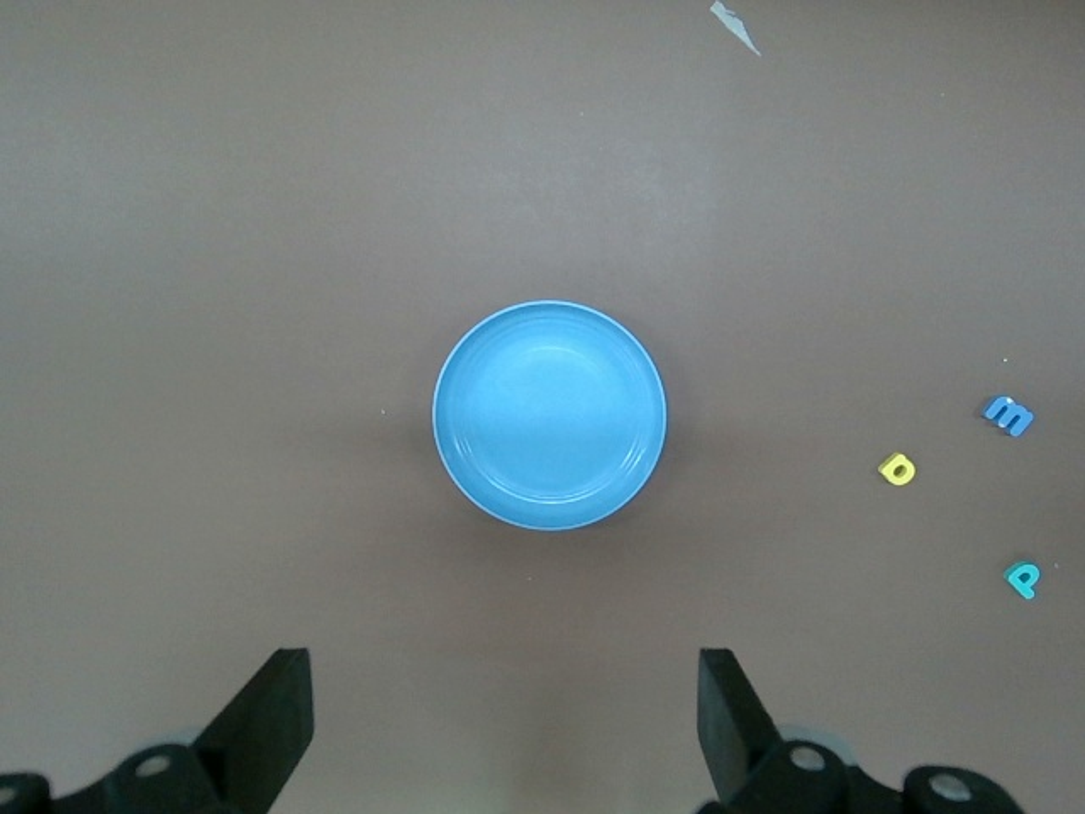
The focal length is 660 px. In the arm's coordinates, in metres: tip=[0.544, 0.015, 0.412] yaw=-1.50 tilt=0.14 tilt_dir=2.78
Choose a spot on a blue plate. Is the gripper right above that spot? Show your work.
Blue plate: at (551, 416)
Spot straight below the gripper: (563, 385)
Gap right in the image ≈ -0.010 m
Gap up in the image ≈ -0.026 m
Image right, in the arm's axes = (cos(yaw), sin(yaw)) = (cos(-1.50), sin(-1.50)) = (0.071, -0.997)
Image up, in the arm's axes = (-sin(yaw), cos(yaw)) = (0.997, 0.071)
Move = gap right × image right + gap up × image up = -0.010 × (0.071, -0.997) + (-0.026) × (0.997, 0.071) = (-0.027, 0.008) m
Goal = tip + move = (0.544, 0.015) + (-0.027, 0.008) = (0.517, 0.023) m
Distance to move = √((-0.027)² + 0.008²) = 0.028 m
Lined up (within 0.02 m)? 0.028 ≥ 0.02, so no
